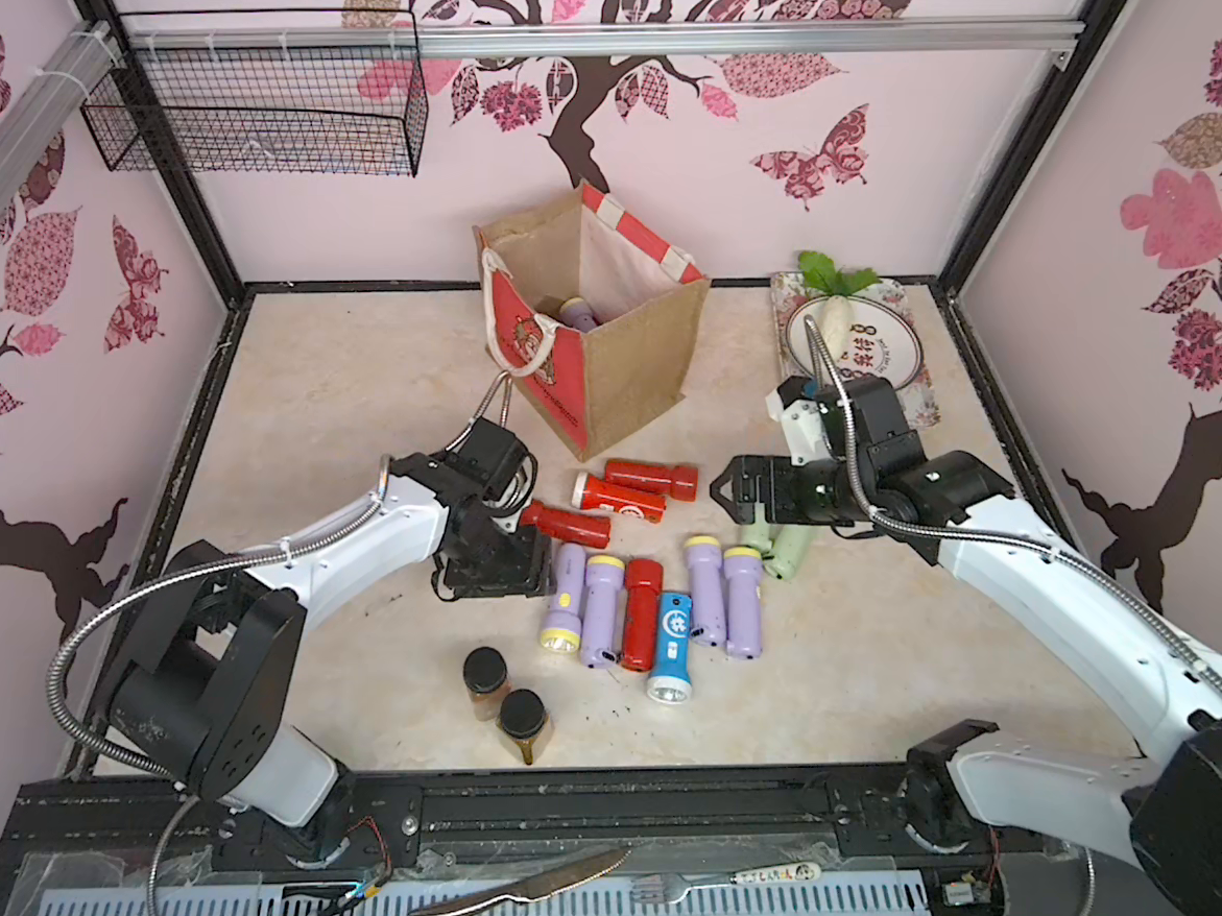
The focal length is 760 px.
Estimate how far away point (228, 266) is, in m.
1.201
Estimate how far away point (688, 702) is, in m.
0.816
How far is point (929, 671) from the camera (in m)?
0.866
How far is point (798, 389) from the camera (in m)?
0.761
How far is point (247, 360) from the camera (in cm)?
114.2
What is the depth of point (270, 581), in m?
0.473
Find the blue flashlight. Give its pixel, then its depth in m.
(673, 679), 0.806 m
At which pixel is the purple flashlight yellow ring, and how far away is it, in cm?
(603, 573), 88.4 cm
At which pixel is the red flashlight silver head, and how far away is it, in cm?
(590, 492), 94.8 cm
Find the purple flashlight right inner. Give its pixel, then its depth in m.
(707, 588), 0.877 m
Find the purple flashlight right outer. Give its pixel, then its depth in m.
(745, 565), 0.890 m
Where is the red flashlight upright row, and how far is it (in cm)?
(644, 579), 88.6 cm
